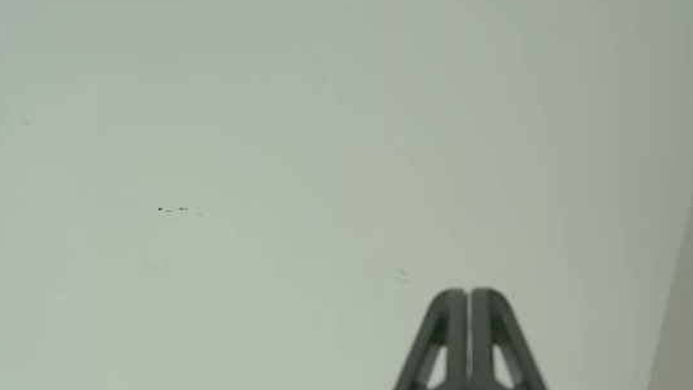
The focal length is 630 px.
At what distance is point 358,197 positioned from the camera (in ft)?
2.241

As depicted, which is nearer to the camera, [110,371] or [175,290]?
[175,290]

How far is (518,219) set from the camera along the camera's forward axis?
25.91 inches

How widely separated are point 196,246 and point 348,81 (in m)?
0.280

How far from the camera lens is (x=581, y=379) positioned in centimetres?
75.7

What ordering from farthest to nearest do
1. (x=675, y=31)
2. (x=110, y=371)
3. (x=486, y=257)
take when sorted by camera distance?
(x=110, y=371), (x=486, y=257), (x=675, y=31)

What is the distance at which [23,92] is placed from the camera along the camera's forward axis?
70.4cm

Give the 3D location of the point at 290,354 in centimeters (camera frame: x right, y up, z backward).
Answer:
(-7.3, -20.9, -82.3)

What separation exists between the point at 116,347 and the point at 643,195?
0.693 meters

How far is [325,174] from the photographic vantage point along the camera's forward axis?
0.679 m

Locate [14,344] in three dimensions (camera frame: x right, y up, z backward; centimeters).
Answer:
(-44.2, -20.3, -90.1)

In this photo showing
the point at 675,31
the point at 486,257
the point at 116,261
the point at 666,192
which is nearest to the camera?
the point at 675,31

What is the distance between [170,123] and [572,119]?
404mm

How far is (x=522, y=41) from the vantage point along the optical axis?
1.860 feet

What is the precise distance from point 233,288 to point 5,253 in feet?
0.906

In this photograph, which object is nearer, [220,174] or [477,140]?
[477,140]

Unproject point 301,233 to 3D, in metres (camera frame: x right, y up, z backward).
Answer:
(-0.050, -0.044, -0.723)

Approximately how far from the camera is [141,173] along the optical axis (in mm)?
724

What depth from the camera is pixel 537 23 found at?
558 mm

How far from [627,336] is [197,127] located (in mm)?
545

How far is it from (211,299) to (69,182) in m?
0.201

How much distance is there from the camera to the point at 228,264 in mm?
764

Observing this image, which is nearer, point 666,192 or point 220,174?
point 666,192
